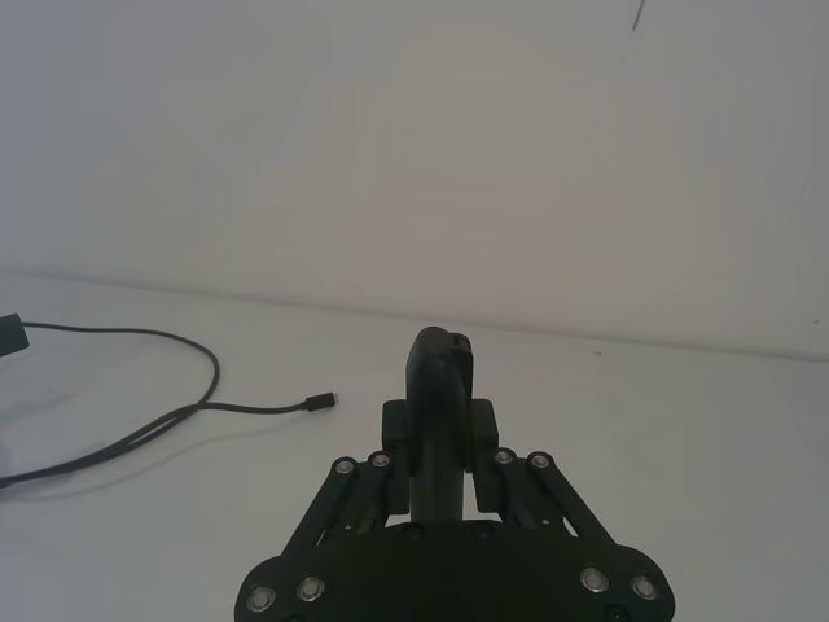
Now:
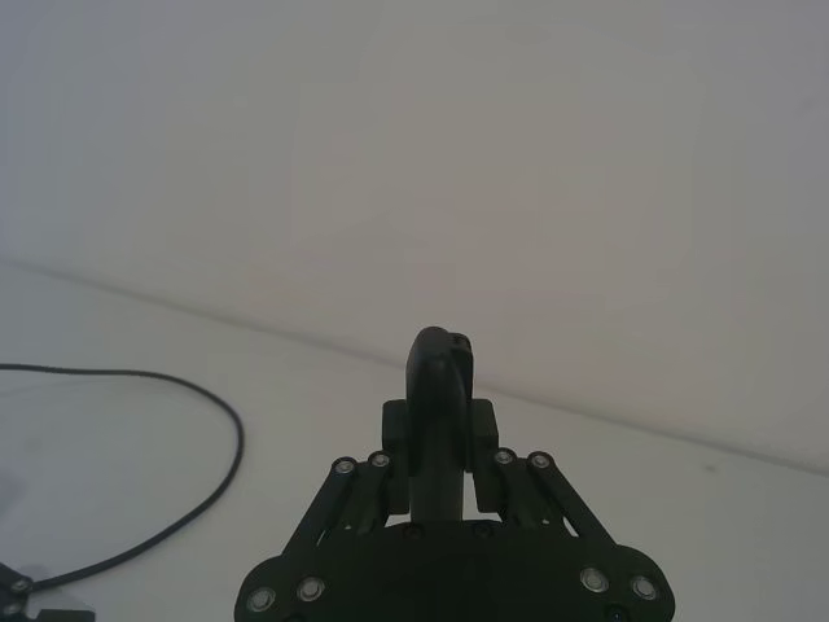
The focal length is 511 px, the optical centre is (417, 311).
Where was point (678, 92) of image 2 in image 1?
[535, 30]
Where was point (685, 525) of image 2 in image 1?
[591, 376]
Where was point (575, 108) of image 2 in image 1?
[459, 54]
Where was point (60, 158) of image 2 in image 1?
[46, 156]
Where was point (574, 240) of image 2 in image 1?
[478, 163]
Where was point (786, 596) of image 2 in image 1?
[663, 411]
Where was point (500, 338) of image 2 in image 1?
[436, 256]
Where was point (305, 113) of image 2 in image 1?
[246, 88]
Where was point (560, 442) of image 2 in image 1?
[492, 331]
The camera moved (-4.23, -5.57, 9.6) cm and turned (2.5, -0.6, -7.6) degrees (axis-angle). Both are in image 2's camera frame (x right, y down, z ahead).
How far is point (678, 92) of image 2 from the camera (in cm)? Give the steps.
In image 1: (535, 30)
Lens distortion: small
Without the rotation = (535, 30) rotated by (-2.5, 0.6, 7.6) degrees = (572, 75)
Shift in x = 572 - 678 = -106 px
Pixels from centre = 572 - 417 = 155 px
Depth = (focal length * move right - pixels from centre * move ahead) / shift = (511 * (-4.23) - 155 * 9.6) / (-106) = (-2161.53 - 1488) / (-106) = -3649.53 / (-106) = 34.4 cm
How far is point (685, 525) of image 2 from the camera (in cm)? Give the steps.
In image 1: (591, 376)
Lens distortion: small
Without the rotation = (591, 376) rotated by (-2.5, 0.6, 7.6) degrees = (587, 422)
Shift in y = 422 - 525 = -103 px
Pixels from centre = 422 - 311 = 111 px
Depth = (focal length * move down - pixels from centre * move ahead) / shift = (511 * (-5.57) - 111 * 9.6) / (-103) = (-2846.27 - 1065.6) / (-103) = -3911.87 / (-103) = 38.0 cm
